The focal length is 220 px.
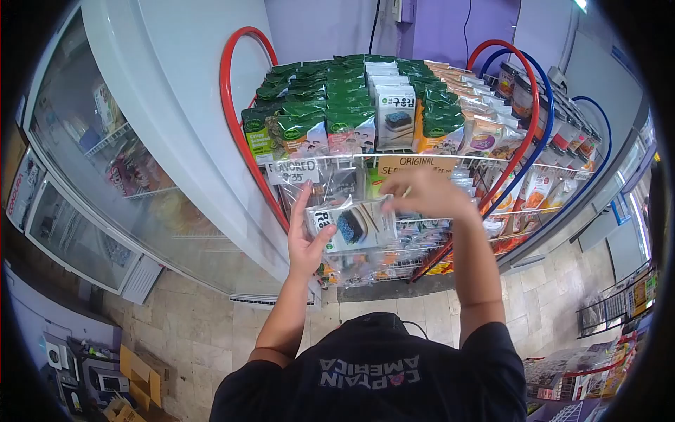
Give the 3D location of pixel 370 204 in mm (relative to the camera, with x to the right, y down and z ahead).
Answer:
(53, -17, 327)

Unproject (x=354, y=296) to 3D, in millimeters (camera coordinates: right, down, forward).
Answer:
(133, 570, 1446)

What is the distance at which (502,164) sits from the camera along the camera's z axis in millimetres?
442

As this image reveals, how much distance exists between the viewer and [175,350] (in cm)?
122.5

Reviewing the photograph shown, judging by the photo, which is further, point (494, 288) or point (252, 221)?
point (252, 221)

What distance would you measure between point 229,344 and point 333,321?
2.654 ft

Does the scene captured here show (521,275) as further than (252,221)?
Yes

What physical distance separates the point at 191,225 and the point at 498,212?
112.6 centimetres

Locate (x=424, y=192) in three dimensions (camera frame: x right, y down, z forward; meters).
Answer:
(0.115, -0.030, 0.261)

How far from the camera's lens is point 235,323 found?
135.2 cm

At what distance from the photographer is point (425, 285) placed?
1.417 m

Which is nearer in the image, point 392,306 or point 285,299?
point 285,299

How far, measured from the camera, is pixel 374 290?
1.456 meters

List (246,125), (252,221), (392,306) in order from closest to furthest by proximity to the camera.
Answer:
(246,125) → (252,221) → (392,306)

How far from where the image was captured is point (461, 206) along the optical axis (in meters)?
0.252

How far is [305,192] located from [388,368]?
295 mm

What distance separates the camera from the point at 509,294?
131.4 cm

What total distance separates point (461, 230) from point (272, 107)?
1.296 feet

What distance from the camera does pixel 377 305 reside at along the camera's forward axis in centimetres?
140.8

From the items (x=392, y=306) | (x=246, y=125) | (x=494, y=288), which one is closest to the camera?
(x=494, y=288)

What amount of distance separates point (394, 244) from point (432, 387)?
2.467 feet

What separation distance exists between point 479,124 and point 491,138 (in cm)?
5.8

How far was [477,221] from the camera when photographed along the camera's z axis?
0.258 metres
